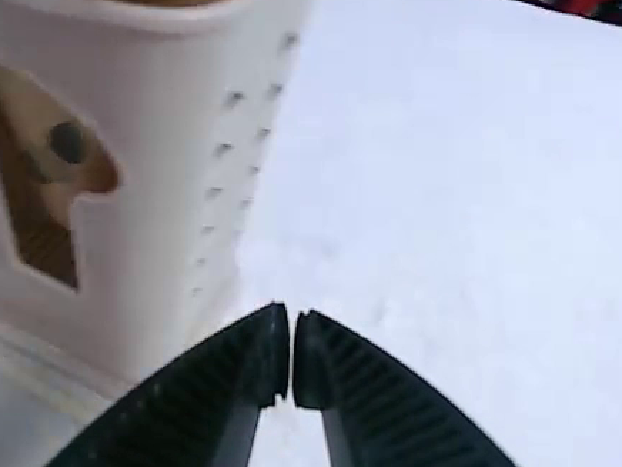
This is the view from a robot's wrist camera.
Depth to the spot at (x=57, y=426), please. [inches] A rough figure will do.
Looks like 9 inches.
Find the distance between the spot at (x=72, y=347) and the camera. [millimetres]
Depth: 224 millimetres.
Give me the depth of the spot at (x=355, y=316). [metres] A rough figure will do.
Roughly 0.27 metres.
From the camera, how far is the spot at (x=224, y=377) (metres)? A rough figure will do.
Estimated at 0.11 metres.
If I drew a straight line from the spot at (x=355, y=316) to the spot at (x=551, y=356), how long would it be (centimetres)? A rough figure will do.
It's about 9 centimetres.
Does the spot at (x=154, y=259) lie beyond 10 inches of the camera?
No
